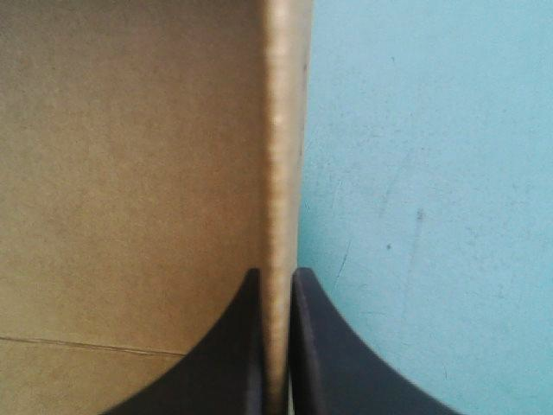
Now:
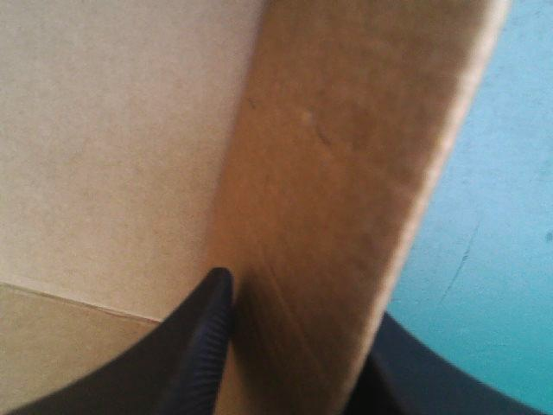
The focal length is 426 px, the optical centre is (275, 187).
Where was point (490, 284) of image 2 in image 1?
[360, 273]
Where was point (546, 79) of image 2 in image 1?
[374, 169]
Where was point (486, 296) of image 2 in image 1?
[359, 281]
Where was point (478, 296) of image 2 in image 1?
[354, 281]
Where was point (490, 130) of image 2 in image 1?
[350, 193]
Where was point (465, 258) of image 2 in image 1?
[345, 258]
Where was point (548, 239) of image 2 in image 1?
[388, 248]
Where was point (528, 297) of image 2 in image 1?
[382, 282]
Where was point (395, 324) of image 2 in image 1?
on the gripper
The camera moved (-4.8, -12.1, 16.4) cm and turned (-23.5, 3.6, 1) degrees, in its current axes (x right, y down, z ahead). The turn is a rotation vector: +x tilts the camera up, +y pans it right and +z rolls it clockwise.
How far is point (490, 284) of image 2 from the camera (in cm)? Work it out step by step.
In image 1: (360, 273)
Lens distortion: small
Corrected for the turn = (360, 273) rotated by (23.5, -3.6, -1) degrees = (332, 94)
Disparity in y = 94 - 284 = -190 px
Pixels from centre = 94 - 187 = -93 px
Depth = (focal length * move down - pixels from centre * move ahead) / disparity = (426 * (-12.1) - (-93) * 16.4) / (-190) = (-5154.6 - (-1525.2)) / (-190) = -3629.4 / (-190) = 19.1 cm
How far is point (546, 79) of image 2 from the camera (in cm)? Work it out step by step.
In image 1: (374, 169)
Lens distortion: small
Corrected for the turn = (374, 169) rotated by (23.5, -3.6, -1) degrees = (353, -20)
Disparity in x = 353 - 546 = -193 px
Pixels from centre = 353 - 275 = 78 px
Depth = (focal length * move right - pixels from centre * move ahead) / disparity = (426 * (-4.8) - 78 * 16.4) / (-193) = (-2044.8 - 1279.2) / (-193) = -3324 / (-193) = 17.2 cm
